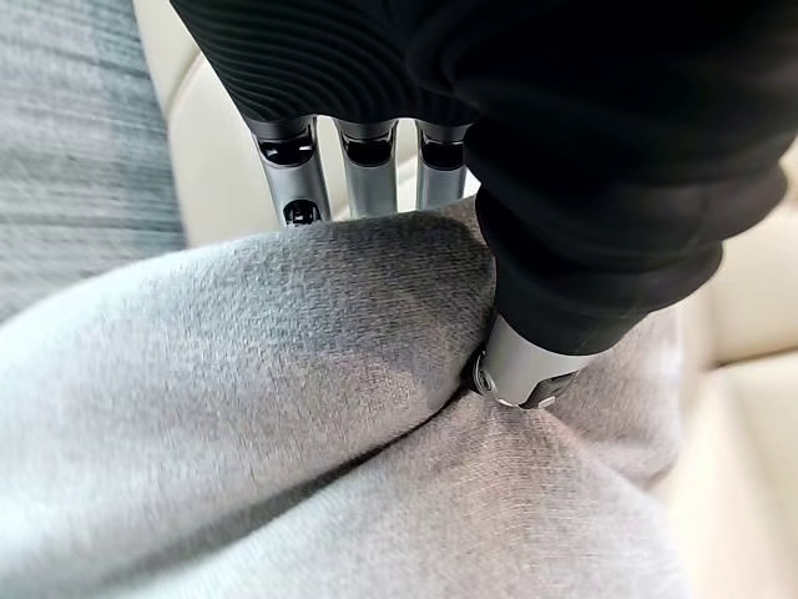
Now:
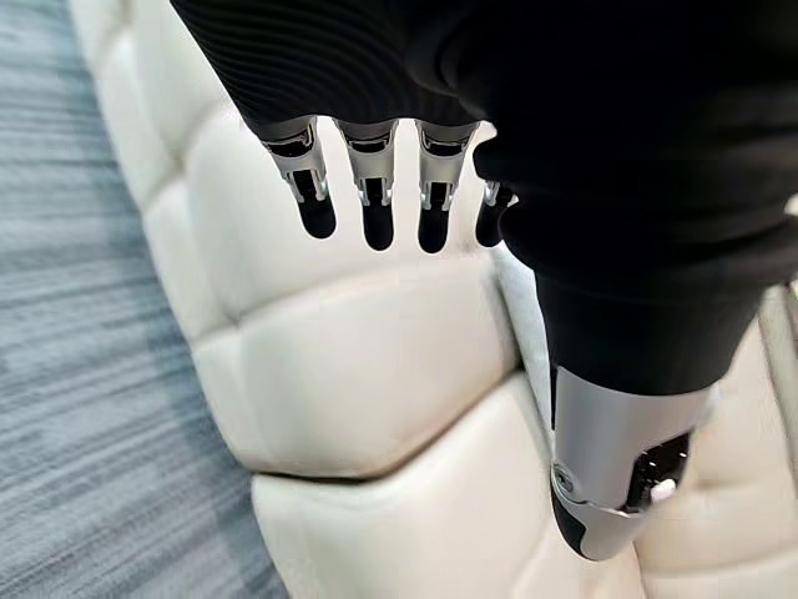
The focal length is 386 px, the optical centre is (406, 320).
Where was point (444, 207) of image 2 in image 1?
moved
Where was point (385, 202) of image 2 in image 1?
moved
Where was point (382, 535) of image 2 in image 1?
out of view
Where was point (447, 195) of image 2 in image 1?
moved
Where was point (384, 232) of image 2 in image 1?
moved
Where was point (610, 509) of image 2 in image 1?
on the gripper
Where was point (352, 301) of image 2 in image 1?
hidden
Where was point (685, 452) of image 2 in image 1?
on the gripper
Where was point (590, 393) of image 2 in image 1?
on the gripper
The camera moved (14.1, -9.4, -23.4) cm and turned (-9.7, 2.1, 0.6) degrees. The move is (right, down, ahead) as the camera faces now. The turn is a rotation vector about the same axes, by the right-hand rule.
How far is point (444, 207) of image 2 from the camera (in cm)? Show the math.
Same point in image 1: it moved, so can't triangulate
Depth ≈ 17.1 cm
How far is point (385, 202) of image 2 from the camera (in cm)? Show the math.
Same point in image 1: it moved, so can't triangulate
Depth ≈ 16.7 cm
